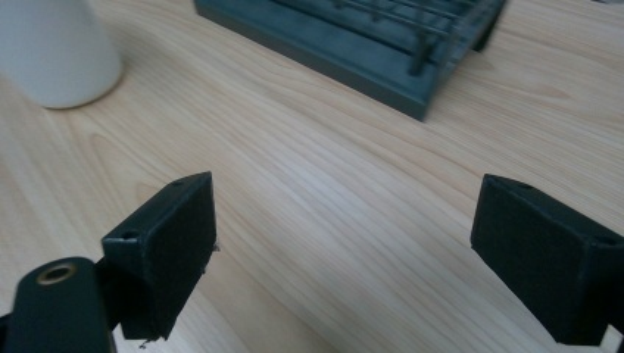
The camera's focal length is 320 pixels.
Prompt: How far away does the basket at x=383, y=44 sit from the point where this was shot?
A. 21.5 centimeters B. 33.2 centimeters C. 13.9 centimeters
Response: A.

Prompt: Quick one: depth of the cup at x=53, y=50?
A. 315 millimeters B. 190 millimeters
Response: B.

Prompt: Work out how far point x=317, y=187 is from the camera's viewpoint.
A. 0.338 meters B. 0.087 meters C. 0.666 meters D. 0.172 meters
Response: D.

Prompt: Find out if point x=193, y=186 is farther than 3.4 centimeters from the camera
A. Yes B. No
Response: A.

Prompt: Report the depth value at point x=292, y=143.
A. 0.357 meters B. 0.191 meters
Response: B.

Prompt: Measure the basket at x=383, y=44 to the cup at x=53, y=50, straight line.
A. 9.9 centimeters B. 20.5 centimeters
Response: B.

